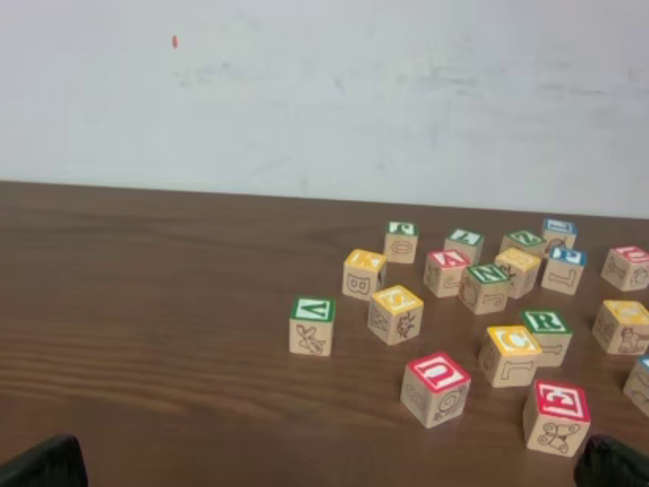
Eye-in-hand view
The real width of the block seen at (437, 379) is roughly 4.2 cm.
